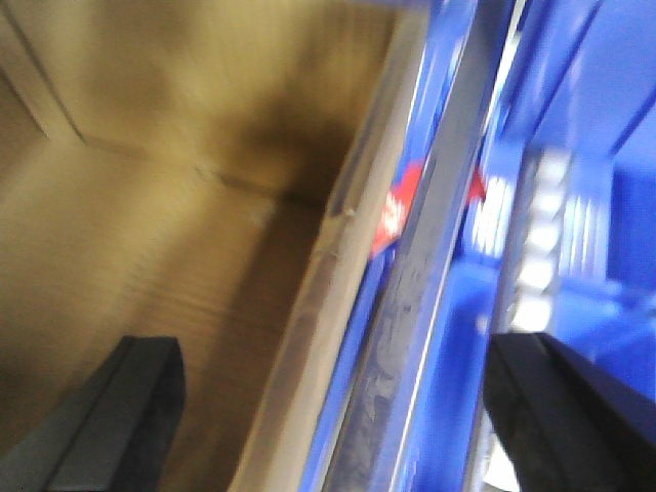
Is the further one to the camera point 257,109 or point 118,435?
point 257,109

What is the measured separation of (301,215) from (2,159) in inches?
8.90

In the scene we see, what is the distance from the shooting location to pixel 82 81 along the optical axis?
370mm

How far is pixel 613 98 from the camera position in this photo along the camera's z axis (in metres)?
0.393

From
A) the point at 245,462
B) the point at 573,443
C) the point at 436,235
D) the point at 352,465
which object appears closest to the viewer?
the point at 573,443

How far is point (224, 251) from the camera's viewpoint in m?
0.386

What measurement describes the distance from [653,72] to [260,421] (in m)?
0.352

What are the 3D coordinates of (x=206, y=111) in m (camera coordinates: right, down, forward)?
(-0.087, -0.085, 0.364)

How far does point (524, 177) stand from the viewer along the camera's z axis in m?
0.459

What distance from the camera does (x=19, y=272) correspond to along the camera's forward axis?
364 millimetres

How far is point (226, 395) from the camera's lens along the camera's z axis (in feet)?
1.067

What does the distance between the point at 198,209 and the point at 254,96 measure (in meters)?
0.112

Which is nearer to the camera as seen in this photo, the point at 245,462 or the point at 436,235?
the point at 245,462

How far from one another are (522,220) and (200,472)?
12.41 inches

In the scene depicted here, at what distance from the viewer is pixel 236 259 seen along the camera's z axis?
1.252ft

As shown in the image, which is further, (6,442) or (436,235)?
(436,235)

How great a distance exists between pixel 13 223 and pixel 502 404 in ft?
1.300

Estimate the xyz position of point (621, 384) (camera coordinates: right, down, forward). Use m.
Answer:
(0.050, 0.026, 0.086)

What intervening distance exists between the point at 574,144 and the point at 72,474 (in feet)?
1.593

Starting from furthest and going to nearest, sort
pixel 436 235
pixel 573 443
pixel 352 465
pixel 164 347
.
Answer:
pixel 436 235, pixel 352 465, pixel 164 347, pixel 573 443

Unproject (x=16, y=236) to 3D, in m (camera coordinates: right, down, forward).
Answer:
(-0.232, 0.005, 0.382)

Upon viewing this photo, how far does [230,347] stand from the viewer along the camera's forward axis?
341mm

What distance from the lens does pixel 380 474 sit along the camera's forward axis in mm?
286
